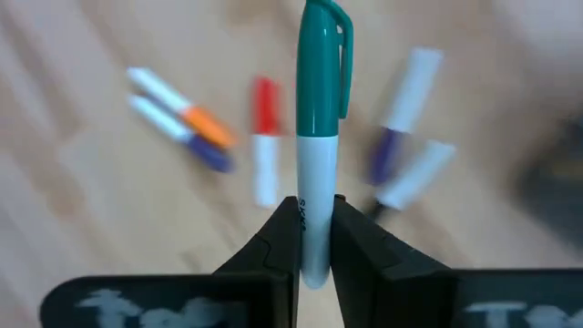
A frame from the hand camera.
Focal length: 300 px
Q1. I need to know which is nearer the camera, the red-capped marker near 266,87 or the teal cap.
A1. Looks like the teal cap.

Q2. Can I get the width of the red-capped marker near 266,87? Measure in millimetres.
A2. Just about 17mm.

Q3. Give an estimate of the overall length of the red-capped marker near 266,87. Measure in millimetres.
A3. Roughly 91mm.

